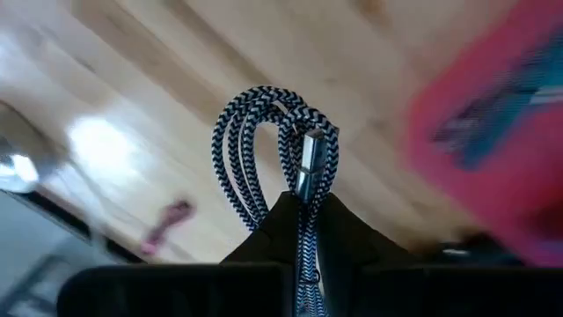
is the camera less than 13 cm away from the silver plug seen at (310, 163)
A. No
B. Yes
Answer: B.
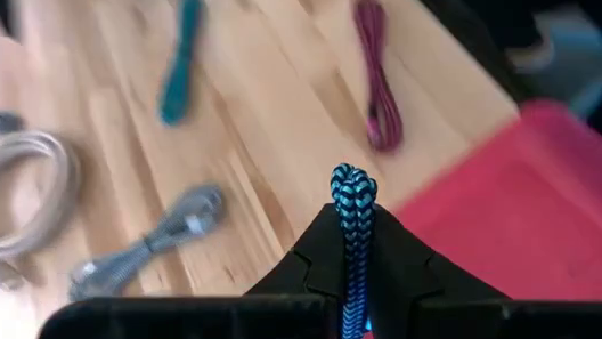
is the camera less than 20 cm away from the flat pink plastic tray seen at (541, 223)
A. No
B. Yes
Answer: A.
